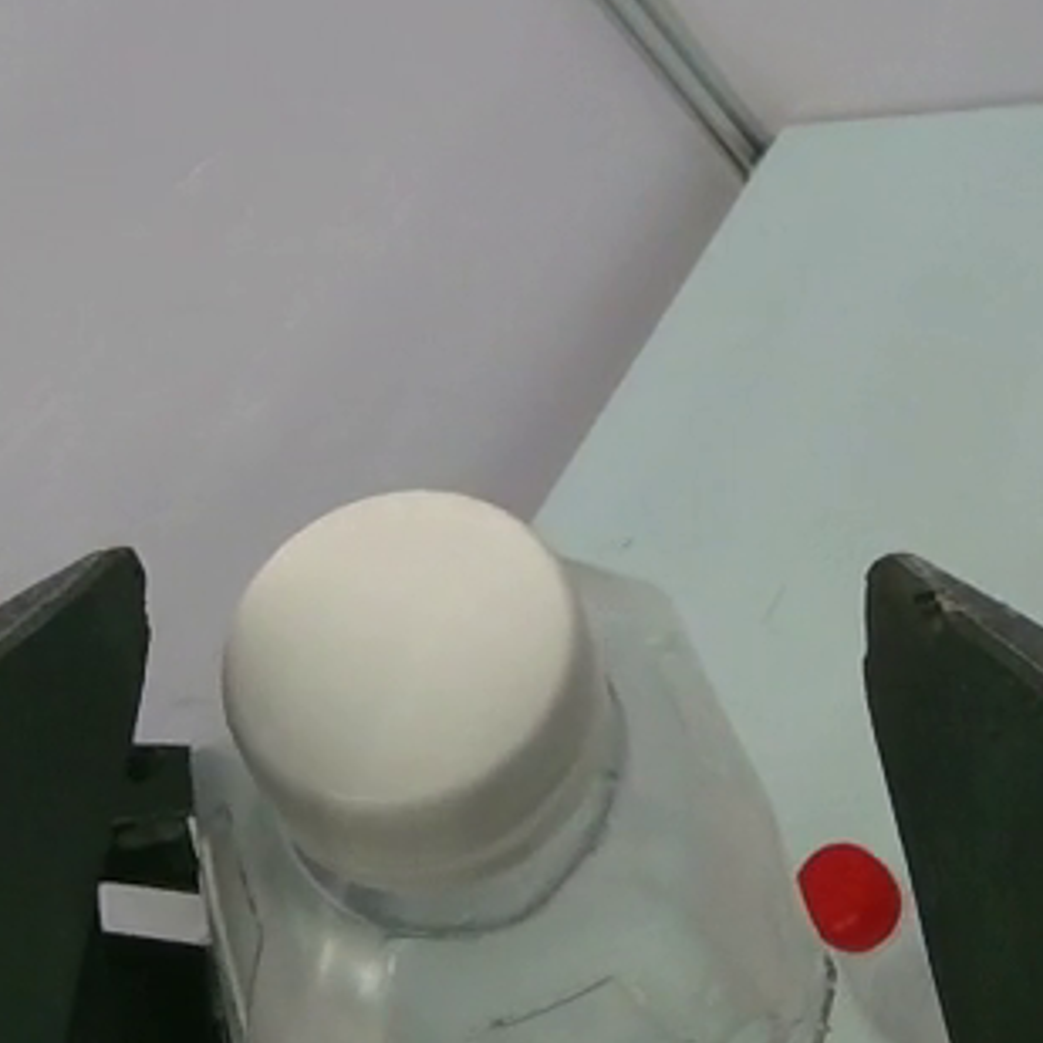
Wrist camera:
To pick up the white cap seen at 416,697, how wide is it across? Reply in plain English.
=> The estimated width of the white cap seen at 416,697 is 3.7 cm.
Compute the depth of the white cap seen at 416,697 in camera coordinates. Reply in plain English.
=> From the lens, the white cap seen at 416,697 is about 13.2 cm away.
